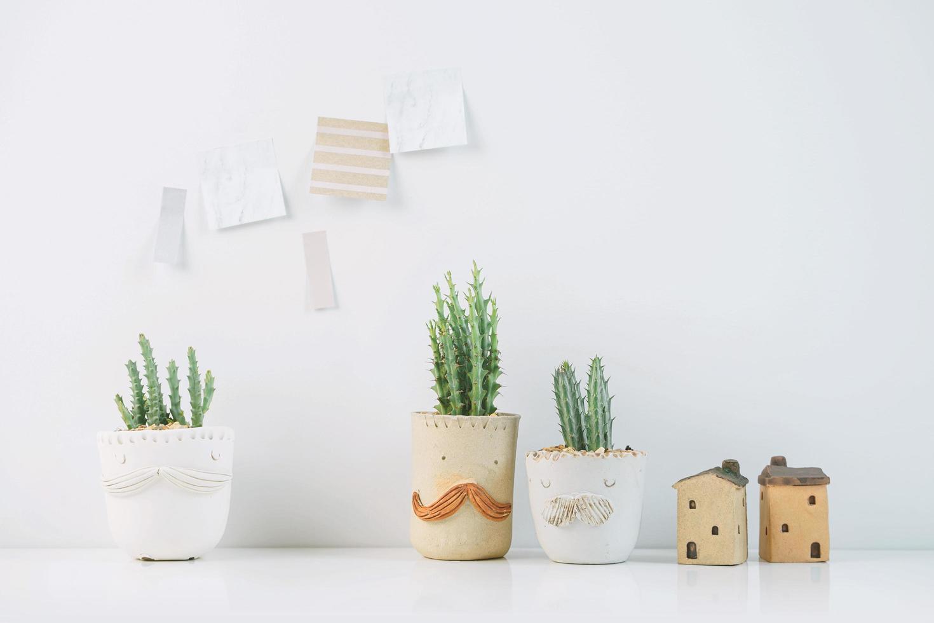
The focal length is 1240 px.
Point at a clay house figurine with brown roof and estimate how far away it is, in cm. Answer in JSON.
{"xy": [793, 513], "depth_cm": 107.3}
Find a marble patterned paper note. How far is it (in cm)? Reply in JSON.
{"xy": [241, 184], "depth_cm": 118.4}
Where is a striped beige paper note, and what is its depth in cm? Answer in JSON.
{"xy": [351, 159], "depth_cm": 118.0}
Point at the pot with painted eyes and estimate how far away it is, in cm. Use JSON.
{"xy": [462, 433], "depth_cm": 106.9}
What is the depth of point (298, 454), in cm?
117.3
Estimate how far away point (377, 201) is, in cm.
118.3
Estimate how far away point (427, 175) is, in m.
1.19
